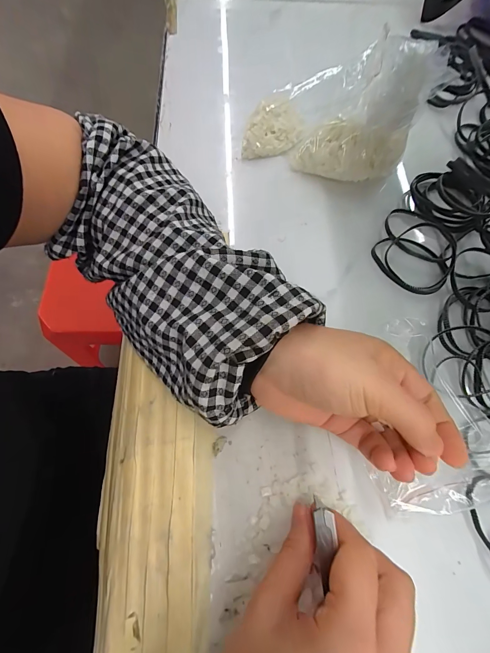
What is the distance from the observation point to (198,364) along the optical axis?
0.148 meters

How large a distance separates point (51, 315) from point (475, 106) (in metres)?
0.701

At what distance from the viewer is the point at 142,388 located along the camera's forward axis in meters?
0.217

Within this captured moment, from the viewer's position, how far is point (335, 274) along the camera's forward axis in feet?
0.867

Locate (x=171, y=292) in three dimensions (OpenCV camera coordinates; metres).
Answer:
(-0.043, -0.020, 0.173)

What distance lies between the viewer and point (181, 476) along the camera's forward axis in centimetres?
19.8

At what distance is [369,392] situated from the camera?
14.4cm

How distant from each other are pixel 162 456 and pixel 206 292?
0.387 ft

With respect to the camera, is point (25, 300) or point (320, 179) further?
point (25, 300)

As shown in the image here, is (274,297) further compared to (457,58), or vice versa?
(457,58)

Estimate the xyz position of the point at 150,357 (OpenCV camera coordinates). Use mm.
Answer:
(-65, 22, 202)

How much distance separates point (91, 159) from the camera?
0.202m

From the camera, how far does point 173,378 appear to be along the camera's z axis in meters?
0.184

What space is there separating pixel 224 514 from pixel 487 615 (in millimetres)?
175

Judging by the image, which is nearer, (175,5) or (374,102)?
(374,102)

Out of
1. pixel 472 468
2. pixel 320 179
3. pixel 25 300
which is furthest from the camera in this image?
pixel 25 300

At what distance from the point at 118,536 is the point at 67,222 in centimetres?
21.3

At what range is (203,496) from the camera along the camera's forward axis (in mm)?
198

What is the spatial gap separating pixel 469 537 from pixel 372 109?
1.063 feet

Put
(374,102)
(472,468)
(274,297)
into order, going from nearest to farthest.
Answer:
(274,297)
(472,468)
(374,102)

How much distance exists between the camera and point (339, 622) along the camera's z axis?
12.4 centimetres

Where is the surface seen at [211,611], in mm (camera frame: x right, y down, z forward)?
(-20, 173, 177)

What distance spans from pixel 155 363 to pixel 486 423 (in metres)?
0.246
